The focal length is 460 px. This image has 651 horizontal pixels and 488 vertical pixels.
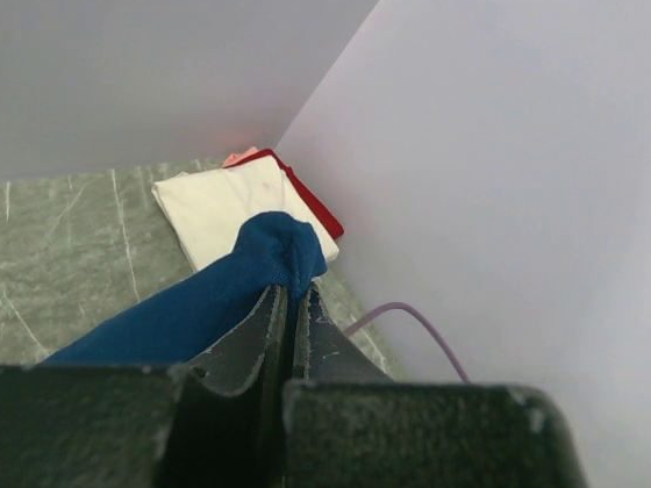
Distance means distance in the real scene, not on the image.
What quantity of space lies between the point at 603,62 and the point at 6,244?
2.608ft

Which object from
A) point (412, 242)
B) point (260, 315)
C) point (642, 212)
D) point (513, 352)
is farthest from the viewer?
point (412, 242)

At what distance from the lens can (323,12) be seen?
2.277 feet

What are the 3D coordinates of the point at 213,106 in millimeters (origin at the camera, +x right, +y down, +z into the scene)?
(-186, -228, 743)

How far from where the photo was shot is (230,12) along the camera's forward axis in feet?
1.934

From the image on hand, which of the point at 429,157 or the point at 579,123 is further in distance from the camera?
the point at 429,157

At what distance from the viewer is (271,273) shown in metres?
0.143

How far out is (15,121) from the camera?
0.545 meters

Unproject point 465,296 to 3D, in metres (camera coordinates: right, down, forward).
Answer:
(0.236, 0.089, 0.773)

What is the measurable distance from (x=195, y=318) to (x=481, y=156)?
2.108ft

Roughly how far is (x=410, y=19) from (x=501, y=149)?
0.254m

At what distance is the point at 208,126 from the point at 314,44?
0.744 feet

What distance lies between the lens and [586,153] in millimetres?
604

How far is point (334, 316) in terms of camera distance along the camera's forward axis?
2.724 ft

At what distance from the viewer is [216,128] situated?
0.800 meters

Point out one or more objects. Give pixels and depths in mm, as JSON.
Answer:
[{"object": "blue cloth", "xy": [215, 293], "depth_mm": 145}]

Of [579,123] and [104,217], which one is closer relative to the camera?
[579,123]

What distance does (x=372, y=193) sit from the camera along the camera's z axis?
848 mm
